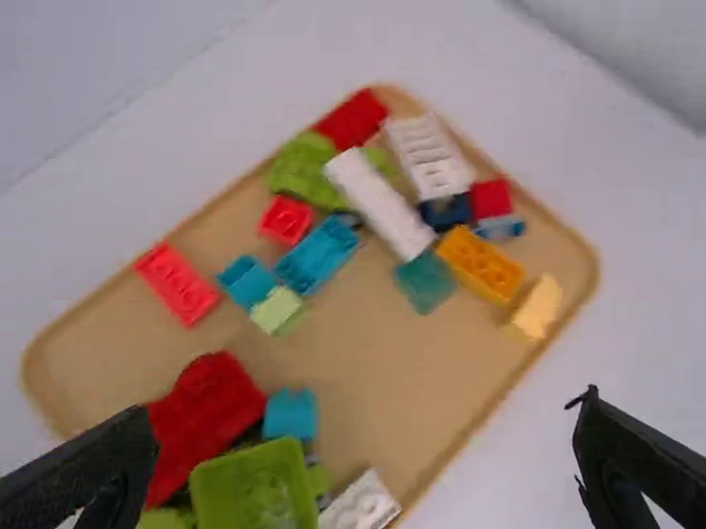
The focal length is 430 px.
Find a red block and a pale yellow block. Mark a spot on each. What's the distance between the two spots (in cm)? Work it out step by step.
Red block: at (354, 121), depth ≈ 36.8 cm
Pale yellow block: at (537, 311), depth ≈ 30.5 cm
Difference in the image plane ≈ 20.4 cm
Depth difference = 36.8 - 30.5 = 6.3 cm
Total distance = √(difference in the image plane² + depth difference²) = √(20.4² + 6.3²) = 21.4 cm
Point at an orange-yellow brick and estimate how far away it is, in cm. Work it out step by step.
Position in the image: (477, 261)
Opposite edges: (442, 239), (516, 291)
Apparent span = √((516 - 442)² + (291 - 239)²) = 90 px
True span ≈ 6.7 cm
Distance = focal length · true span / apparent span = 430 · 6.7 / 90 = 32.0 cm
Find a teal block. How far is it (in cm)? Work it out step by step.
Position in the image: (425, 280)
Opposite edges: (412, 261), (442, 302)
Apparent span = √((442 - 412)² + (302 - 261)²) = 51 px
True span ≈ 4.0 cm
Distance = focal length · true span / apparent span = 430 · 4.0 / 51 = 33.7 cm
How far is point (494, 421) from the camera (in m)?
0.312
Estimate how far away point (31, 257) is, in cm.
34.0
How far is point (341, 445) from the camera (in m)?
0.299
